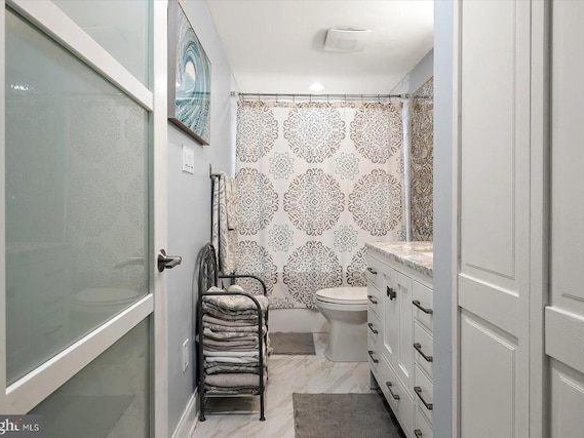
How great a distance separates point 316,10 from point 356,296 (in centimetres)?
193

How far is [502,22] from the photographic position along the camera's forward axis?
0.86 metres

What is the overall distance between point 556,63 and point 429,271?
844 millimetres

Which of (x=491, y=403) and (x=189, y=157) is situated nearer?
(x=491, y=403)

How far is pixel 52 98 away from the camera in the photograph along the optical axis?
2.06ft

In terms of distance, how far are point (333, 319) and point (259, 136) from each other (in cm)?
166

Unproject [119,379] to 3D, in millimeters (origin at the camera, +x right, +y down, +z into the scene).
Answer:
(-393, 365, 884)

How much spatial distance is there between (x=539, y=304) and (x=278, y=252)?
2730 millimetres

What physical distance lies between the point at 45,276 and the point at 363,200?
2.95 metres

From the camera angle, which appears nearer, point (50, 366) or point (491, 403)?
point (50, 366)

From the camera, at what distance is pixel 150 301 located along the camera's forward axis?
1040mm

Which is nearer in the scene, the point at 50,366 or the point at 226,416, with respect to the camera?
the point at 50,366

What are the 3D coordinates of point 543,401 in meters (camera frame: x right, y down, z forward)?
(0.49, 0.35, 0.73)

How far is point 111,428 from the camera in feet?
2.77

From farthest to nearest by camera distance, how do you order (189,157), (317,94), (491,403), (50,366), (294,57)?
(317,94), (294,57), (189,157), (491,403), (50,366)

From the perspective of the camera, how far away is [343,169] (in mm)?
3367

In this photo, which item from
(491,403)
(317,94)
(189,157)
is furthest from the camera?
(317,94)

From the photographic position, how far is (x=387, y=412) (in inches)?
83.0

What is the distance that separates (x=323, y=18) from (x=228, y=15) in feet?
1.99

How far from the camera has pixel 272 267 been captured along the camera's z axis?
3.40 m

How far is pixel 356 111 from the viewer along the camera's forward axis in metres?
3.35

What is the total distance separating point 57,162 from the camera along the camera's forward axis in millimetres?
650

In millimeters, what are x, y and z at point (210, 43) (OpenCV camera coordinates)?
(-519, -1126, 2474)
